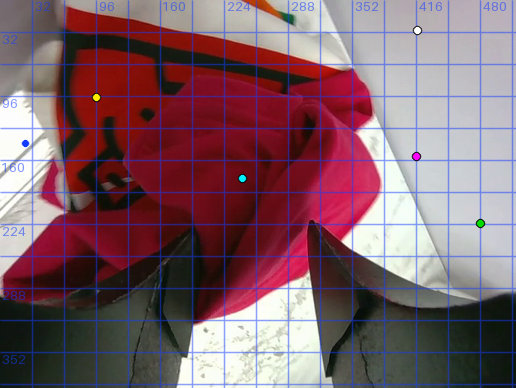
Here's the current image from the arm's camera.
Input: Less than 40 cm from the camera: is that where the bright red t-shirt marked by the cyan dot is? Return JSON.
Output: {"answer": true}
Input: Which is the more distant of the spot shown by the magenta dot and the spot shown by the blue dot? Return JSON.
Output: {"answer": "spot shown by the magenta dot"}
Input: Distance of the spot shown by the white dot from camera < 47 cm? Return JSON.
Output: {"answer": true}
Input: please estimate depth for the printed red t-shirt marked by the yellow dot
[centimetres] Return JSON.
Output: {"answer_cm": 17.9}
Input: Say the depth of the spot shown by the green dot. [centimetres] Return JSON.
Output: {"answer_cm": 54.9}
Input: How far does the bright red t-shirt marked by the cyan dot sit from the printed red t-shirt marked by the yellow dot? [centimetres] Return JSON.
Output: {"answer_cm": 10.3}
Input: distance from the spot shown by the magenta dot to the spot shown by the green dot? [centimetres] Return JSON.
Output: {"answer_cm": 17.2}
